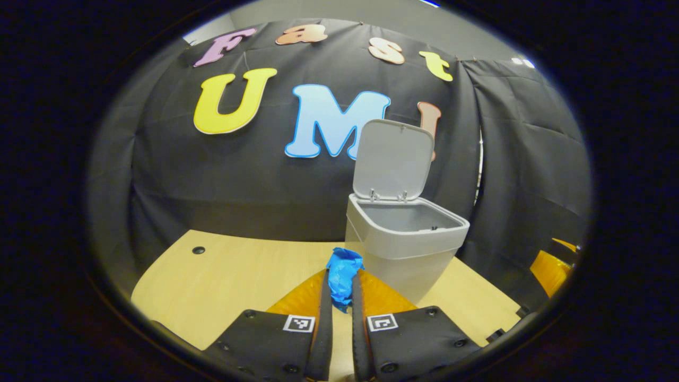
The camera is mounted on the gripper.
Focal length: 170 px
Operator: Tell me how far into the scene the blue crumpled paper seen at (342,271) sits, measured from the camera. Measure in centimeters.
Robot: 12.6 centimeters.
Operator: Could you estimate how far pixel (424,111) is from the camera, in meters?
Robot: 0.609 meters.
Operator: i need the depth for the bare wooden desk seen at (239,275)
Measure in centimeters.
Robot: 41.7 centimeters.
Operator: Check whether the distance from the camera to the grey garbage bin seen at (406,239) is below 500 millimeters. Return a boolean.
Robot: True
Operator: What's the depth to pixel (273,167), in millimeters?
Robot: 562 millimeters.
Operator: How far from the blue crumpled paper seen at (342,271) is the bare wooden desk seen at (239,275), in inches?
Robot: 18.9 inches.
